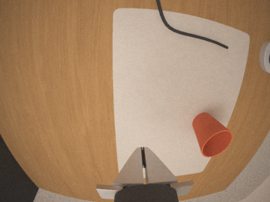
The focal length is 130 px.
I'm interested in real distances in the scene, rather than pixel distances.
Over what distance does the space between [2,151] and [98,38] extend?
2.006 feet

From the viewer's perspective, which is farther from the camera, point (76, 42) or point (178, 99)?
point (178, 99)

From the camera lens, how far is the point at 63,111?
29.0 cm

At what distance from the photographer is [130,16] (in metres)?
0.20

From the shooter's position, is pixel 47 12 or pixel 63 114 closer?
pixel 47 12

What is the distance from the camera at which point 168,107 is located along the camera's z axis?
0.29 meters

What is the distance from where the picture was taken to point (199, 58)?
0.784 ft

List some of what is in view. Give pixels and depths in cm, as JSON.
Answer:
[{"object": "cup", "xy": [207, 131], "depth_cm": 23.7}]

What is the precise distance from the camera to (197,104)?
28.6 centimetres

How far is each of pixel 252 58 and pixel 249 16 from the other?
107mm

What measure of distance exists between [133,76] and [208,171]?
0.48 m

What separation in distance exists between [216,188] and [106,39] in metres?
0.85

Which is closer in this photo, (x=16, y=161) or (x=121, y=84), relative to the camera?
(x=121, y=84)

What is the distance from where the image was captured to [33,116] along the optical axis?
297 millimetres

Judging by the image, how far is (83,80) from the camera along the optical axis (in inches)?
10.17

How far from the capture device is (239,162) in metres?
0.43

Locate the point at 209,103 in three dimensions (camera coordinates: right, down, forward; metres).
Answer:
(0.181, 0.006, 0.286)

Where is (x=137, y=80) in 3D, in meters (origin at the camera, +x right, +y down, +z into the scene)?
(0.005, -0.040, 0.260)
